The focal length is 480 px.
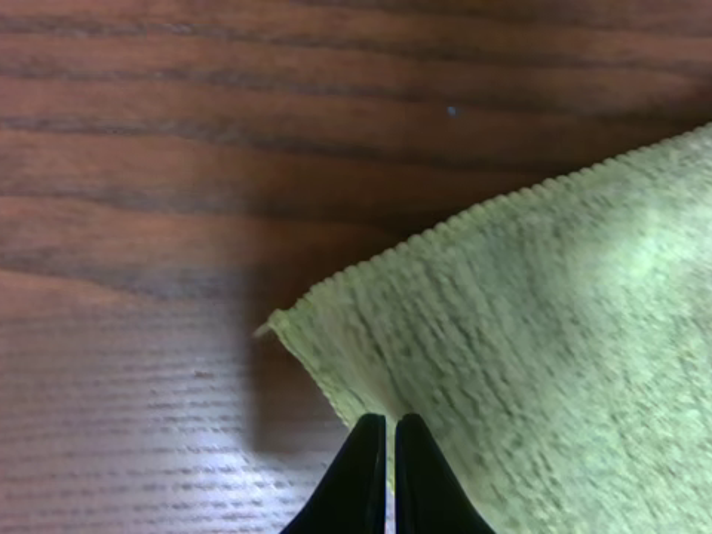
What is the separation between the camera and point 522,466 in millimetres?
115

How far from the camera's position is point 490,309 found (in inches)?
4.40

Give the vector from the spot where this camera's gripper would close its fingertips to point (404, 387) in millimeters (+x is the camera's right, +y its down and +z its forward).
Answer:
(6, -6, 17)

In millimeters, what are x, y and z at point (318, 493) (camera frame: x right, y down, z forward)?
(-5, 30, 64)

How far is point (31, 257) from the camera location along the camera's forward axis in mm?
114

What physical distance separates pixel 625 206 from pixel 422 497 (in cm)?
8.4

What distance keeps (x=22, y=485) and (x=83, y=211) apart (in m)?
0.067

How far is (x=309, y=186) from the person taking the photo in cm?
11.2

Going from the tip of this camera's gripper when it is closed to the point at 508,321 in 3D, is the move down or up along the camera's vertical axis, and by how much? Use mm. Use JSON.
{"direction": "up", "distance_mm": 21}

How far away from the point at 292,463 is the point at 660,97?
126 millimetres

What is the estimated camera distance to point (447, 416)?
4.47 inches

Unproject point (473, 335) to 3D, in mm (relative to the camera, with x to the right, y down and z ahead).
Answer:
(28, 16, 112)

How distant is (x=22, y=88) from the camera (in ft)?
0.363

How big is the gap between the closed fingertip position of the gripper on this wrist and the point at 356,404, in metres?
0.019

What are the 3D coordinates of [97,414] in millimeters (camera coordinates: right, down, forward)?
(-61, 35, 117)

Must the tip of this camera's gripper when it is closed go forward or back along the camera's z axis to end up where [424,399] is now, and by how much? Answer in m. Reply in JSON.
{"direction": "forward", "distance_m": 0.018}

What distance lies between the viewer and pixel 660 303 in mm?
113

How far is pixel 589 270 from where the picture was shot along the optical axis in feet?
0.363

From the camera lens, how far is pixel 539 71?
110 mm

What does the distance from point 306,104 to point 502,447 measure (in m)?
0.094

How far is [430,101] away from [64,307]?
9.7 cm
